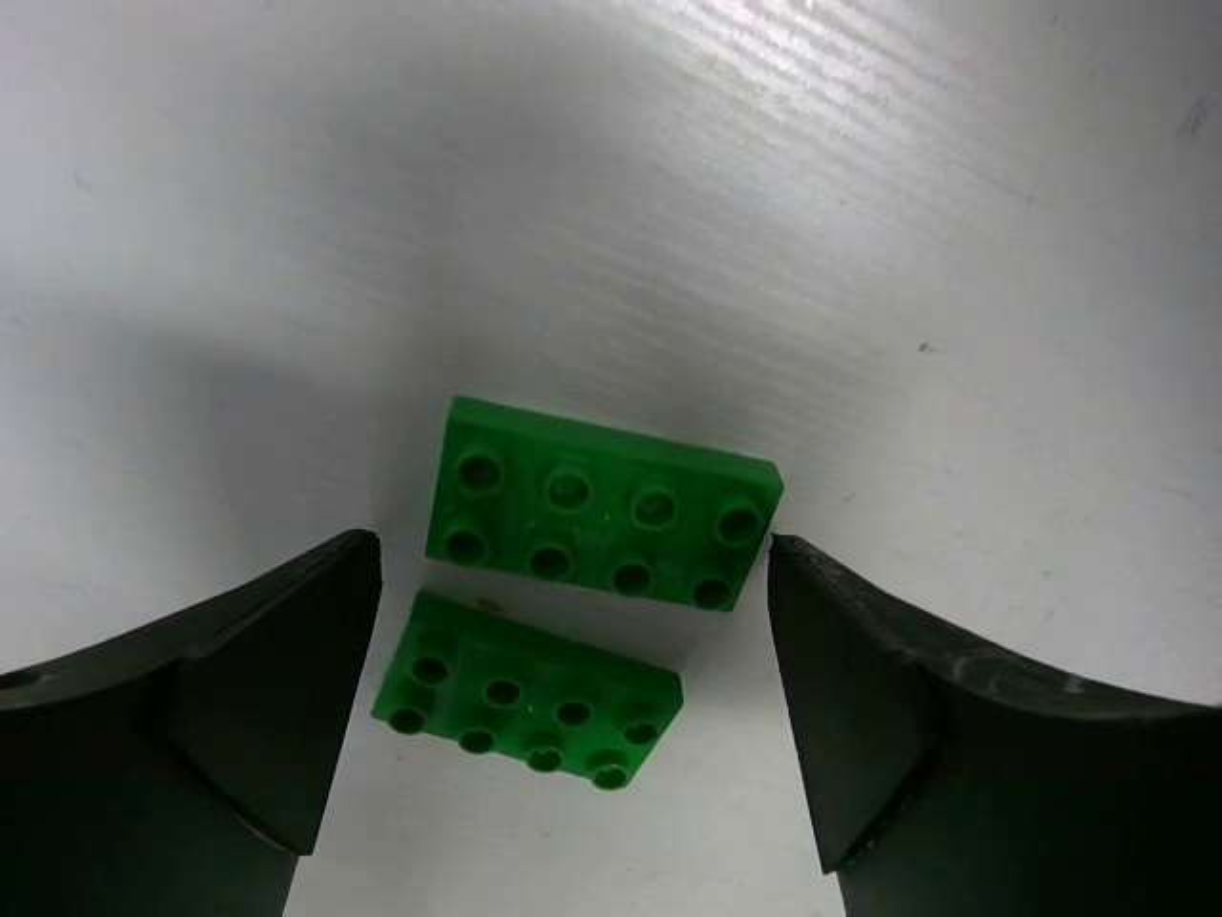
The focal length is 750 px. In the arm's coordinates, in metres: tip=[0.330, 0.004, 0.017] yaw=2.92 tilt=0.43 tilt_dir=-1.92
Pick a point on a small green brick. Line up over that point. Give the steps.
Small green brick: pixel (545, 497)
Where the gripper would land: (569, 550)
Offset right in the image: about -0.004 m
Offset up in the image: about 0.015 m
Image right, in the arm's axes = (cos(yaw), sin(yaw)) = (cos(2.92), sin(2.92)) = (-0.976, 0.220)
Image up, in the arm's axes = (-sin(yaw), cos(yaw)) = (-0.220, -0.976)
Move = offset right * image right + offset up * image up = -0.004 * (-0.976, 0.220) + 0.015 * (-0.220, -0.976) = (0.001, -0.016) m
Goal = tip + move = (0.330, 0.004) + (0.001, -0.016) = (0.331, -0.012) m
Length of the move = sqrt(0.001^2 + (-0.016)^2) = 0.016 m
Lined up before the move (within 0.02 m)? 0.016 < 0.02, so yes
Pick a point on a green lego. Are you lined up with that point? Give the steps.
Green lego: pixel (489, 682)
Where the gripper would land: (569, 550)
Offset right in the image: about -0.018 m
Offset up in the image: about -0.029 m
Image right, in the arm's axes = (cos(yaw), sin(yaw)) = (cos(2.92), sin(2.92)) = (-0.976, 0.220)
Image up, in the arm's axes = (-sin(yaw), cos(yaw)) = (-0.220, -0.976)
Move = offset right * image right + offset up * image up = -0.018 * (-0.976, 0.220) + (-0.029) * (-0.220, -0.976) = (0.024, 0.024) m
Goal = tip + move = (0.330, 0.004) + (0.024, 0.024) = (0.354, 0.028) m
Length of the move = sqrt(0.024^2 + 0.024^2) = 0.034 m
Lined up (within 0.02 m)? 0.034 >= 0.02, so no
